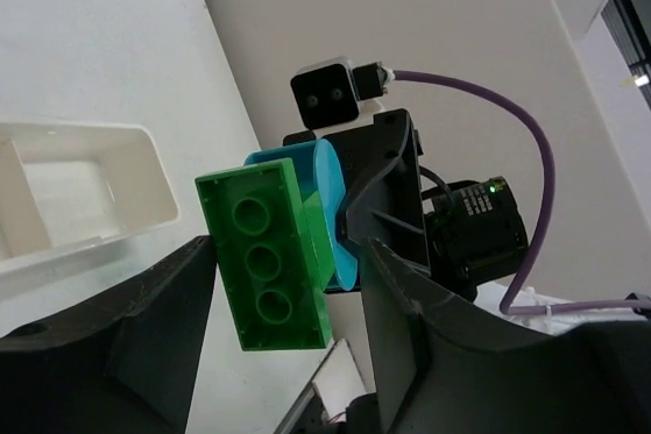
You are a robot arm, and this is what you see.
Against the white tray near (x=66, y=212), is the green lego near (x=268, y=236) nearer to or farther from the camera? Reply closer or farther.
Answer:
Closer.
To get the white tray near (x=66, y=212) over to the green lego near (x=268, y=236), would it have to go right or left in the image?
Answer:
Right.
